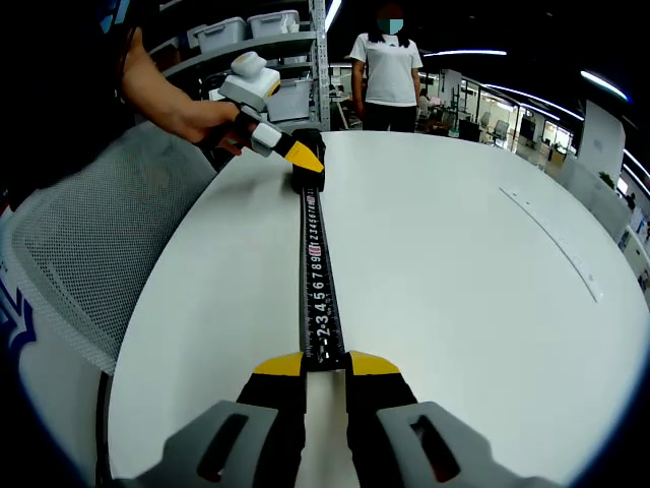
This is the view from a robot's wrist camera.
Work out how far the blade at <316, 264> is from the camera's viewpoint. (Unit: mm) about 182 mm
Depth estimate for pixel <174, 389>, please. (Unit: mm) about 103 mm
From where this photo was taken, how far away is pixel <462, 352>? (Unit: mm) about 124 mm
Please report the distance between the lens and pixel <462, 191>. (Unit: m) about 0.307 m
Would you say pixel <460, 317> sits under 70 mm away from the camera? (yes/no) no
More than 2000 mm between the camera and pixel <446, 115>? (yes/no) yes
